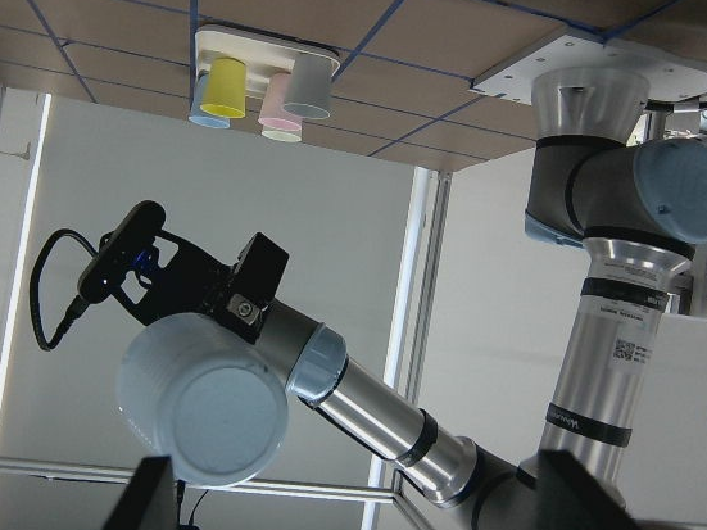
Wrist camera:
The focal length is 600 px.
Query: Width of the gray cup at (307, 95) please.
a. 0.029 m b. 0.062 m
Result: b. 0.062 m
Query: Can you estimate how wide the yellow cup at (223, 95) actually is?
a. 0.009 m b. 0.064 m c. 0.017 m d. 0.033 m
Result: b. 0.064 m
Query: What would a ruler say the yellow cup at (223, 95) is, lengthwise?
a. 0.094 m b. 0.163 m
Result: a. 0.094 m
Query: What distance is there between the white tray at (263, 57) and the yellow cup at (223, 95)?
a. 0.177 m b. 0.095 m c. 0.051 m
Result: b. 0.095 m
